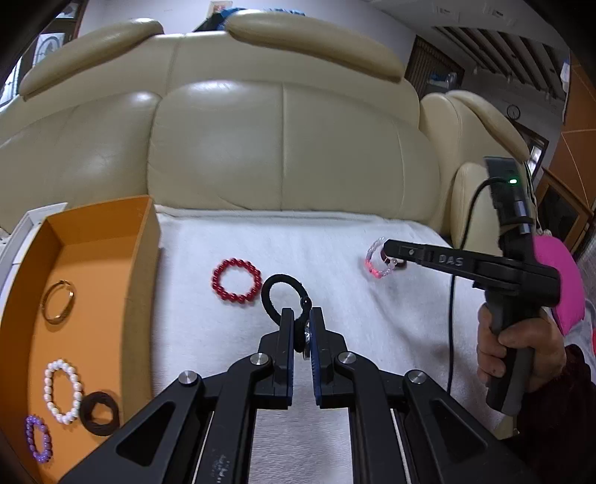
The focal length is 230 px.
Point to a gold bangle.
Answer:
(57, 301)

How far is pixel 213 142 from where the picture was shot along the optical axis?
0.33 metres

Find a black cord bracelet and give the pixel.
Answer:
[266,295]

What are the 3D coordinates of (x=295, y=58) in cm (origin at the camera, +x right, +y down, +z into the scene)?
(-0.6, -46.6, 39.2)

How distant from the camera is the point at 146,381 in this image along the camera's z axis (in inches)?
5.43

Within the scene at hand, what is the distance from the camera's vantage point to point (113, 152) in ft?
0.92

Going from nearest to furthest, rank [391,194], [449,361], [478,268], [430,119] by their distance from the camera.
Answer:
[478,268] → [449,361] → [391,194] → [430,119]

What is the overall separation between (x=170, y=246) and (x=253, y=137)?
0.21 meters

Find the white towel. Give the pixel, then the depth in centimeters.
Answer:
(335, 238), 36.0 centimeters

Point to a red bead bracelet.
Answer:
[236,282]

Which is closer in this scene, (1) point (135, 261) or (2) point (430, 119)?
(1) point (135, 261)

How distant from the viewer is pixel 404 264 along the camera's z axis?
13.67 inches

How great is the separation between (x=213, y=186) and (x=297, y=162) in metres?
0.14

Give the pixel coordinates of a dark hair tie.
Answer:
[100,413]

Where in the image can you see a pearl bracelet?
(63, 391)

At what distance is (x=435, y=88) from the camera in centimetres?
279.1

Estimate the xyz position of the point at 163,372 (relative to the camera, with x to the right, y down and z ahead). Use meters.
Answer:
(-0.119, 0.104, 0.158)

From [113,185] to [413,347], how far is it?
0.52m

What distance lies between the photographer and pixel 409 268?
341 mm

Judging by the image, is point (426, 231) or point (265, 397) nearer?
point (265, 397)

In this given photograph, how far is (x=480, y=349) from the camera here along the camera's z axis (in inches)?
5.70

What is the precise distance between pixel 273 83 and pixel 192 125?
0.586 ft

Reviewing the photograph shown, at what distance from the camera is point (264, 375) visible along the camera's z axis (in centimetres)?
7.4
